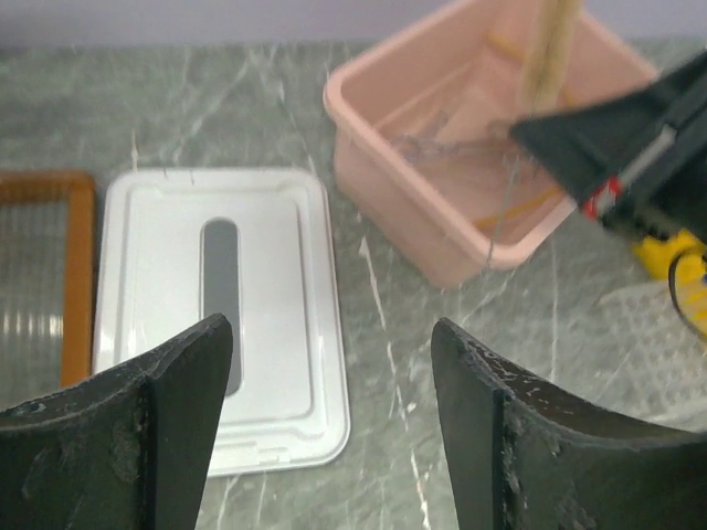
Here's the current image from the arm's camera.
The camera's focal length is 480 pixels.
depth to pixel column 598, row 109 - 24.9 centimeters.
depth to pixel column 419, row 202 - 36.9 centimeters.
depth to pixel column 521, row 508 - 7.1 centimeters.
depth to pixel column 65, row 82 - 51.3 centimeters.
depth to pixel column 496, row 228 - 52.6 centimeters.
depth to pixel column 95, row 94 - 51.4 centimeters.
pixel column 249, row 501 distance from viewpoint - 39.1 centimeters.
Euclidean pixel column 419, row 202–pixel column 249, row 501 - 28.1 centimeters.
